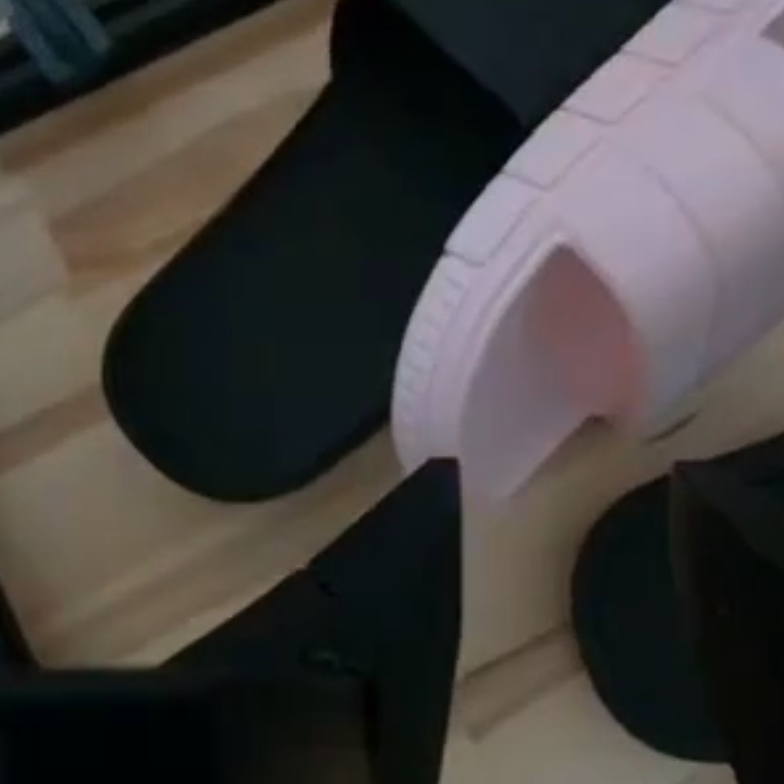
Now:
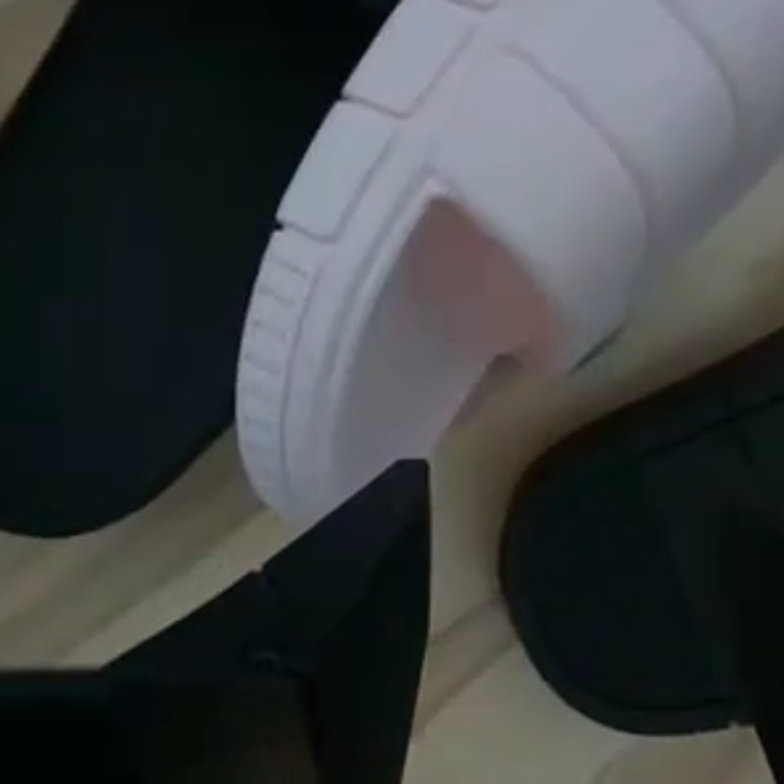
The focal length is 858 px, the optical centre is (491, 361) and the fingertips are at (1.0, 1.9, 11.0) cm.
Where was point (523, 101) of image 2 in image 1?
[631, 188]
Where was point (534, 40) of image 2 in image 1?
[644, 148]
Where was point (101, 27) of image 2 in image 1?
[324, 130]
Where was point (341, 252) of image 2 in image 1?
[488, 273]
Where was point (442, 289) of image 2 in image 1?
[558, 333]
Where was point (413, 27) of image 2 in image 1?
[556, 131]
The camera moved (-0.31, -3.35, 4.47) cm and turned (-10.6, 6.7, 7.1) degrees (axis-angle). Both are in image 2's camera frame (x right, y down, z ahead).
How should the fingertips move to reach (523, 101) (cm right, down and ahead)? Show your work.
In image 1: (631, 188)
Lens distortion: small
Corrected for the turn = (631, 188) rotated by (10.6, -6.7, -7.1) degrees = (501, 7)
Disparity in y = 7 - 101 = -94 px
Pixels from centre = 7 - 361 = -354 px
Depth = (focal length * move down - pixels from centre * move ahead) / disparity = (858 * (-3.35) - (-354) * 4.47) / (-94) = (-2874.3 - (-1582.38)) / (-94) = -1291.92 / (-94) = 13.7 cm
Right of the camera = (x - centre x) * depth / focal length = (523 - 491) * 13.7 / 858 = 0.5 cm
Down from the camera = (y - centre y) * depth / focal length = (101 - 361) * 13.7 / 858 = -4.2 cm
From the fingertips = (right, down, depth) - fingertips = (0.5, -4.2, 13.7) - (1.0, 1.9, 11.0) = (-0.5, -6.1, 2.7) cm
Between the fingers? no
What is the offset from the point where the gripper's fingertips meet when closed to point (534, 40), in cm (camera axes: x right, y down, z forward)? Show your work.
In image 1: (644, 148)
Lens distortion: small
Corrected for the turn = (644, 148) rotated by (10.6, -6.7, -7.1) degrees = (510, -39)
Disparity in y = -39 - 40 = -79 px
Pixels from centre = -39 - 361 = -400 px
Depth = (focal length * move down - pixels from centre * move ahead) / disparity = (858 * (-3.35) - (-400) * 4.47) / (-79) = (-2874.3 - (-1788)) / (-79) = -1086.3 / (-79) = 13.8 cm
Right of the camera = (x - centre x) * depth / focal length = (534 - 491) * 13.8 / 858 = 0.7 cm
Down from the camera = (y - centre y) * depth / focal length = (40 - 361) * 13.8 / 858 = -5.2 cm
From the fingertips = (right, down, depth) - fingertips = (0.7, -5.2, 13.8) - (1.0, 1.9, 11.0) = (-0.3, -7.1, 2.8) cm
Between the fingers? no
